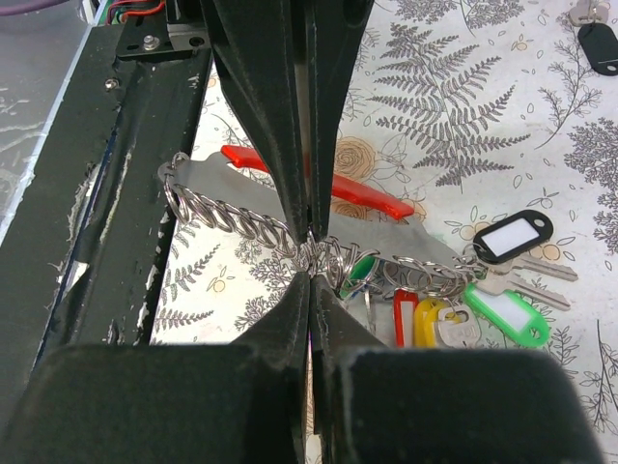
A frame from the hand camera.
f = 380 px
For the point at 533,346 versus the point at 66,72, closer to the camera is the point at 533,346.
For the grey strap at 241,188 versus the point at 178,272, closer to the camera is the grey strap at 241,188.
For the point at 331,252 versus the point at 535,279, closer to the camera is the point at 331,252.
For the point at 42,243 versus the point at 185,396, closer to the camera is the point at 185,396.
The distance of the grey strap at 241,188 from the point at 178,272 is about 90 millimetres.
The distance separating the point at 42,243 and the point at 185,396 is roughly 285 millimetres.
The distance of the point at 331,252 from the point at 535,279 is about 121 millimetres.
